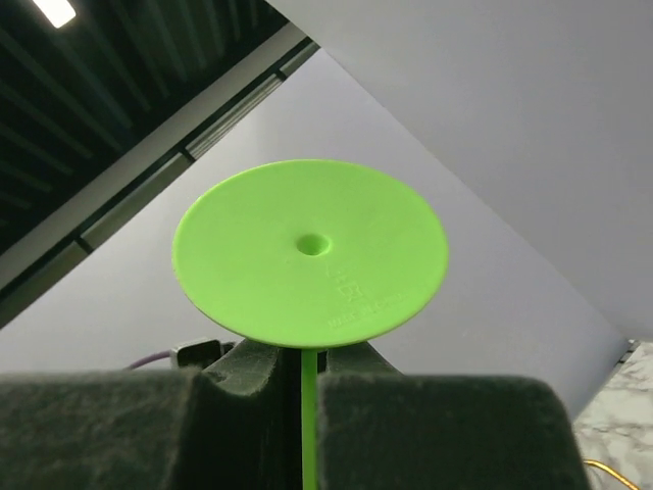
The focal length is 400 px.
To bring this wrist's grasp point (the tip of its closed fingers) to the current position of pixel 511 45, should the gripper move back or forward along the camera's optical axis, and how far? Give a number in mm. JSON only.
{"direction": "forward", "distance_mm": 389}

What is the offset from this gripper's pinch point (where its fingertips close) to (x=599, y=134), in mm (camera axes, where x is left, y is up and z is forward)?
(-375, 175, 392)

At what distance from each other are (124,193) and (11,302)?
922mm

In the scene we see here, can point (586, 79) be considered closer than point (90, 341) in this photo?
Yes

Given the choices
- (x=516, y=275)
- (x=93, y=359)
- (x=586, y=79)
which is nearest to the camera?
(x=586, y=79)

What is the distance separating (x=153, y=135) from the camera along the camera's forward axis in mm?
2639

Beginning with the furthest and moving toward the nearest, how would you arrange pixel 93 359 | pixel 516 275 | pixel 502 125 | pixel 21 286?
1. pixel 21 286
2. pixel 516 275
3. pixel 93 359
4. pixel 502 125

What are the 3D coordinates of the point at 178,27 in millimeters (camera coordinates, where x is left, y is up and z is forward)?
(842, 1225, 2196)

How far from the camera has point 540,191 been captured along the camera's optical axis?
2.379 feet

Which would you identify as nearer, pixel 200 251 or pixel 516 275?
pixel 200 251

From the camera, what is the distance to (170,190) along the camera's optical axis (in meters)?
0.842

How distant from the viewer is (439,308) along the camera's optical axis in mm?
847

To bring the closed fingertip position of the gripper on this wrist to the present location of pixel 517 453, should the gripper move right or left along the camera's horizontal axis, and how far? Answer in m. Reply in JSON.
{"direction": "right", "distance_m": 0.020}

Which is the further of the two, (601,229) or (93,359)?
(93,359)

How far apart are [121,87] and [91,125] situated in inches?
10.94

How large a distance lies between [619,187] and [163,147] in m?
2.617

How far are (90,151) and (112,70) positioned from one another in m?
0.545

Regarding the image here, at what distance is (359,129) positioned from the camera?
2.918 ft

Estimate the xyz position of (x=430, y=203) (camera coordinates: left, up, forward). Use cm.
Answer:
(-22.0, 9.7, 87.9)

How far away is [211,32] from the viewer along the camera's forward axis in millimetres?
2418

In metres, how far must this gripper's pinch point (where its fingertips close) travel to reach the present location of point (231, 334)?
0.695

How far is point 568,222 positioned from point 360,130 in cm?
45.7

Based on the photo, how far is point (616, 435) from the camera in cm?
68.4

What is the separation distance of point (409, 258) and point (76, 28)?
7.456ft

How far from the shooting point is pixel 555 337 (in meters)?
0.858

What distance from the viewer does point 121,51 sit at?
80.58 inches

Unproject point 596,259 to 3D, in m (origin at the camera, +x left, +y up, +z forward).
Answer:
(-0.506, -0.023, 0.751)
